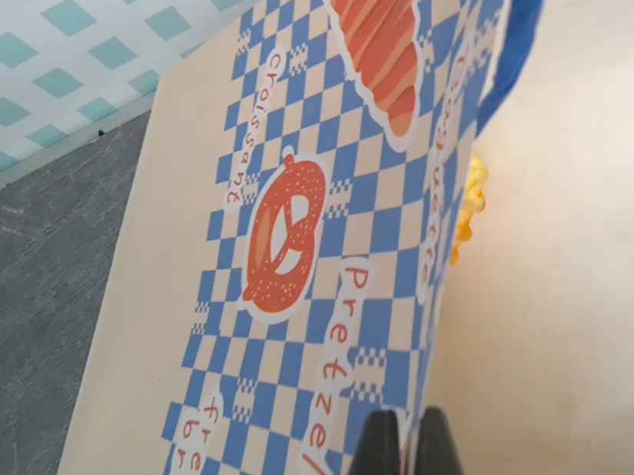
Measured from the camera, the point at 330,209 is 15.2 cm away.
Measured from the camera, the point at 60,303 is 49.3 cm away.
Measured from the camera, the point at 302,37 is 18.5 cm away.
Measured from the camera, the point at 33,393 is 47.8 cm away.
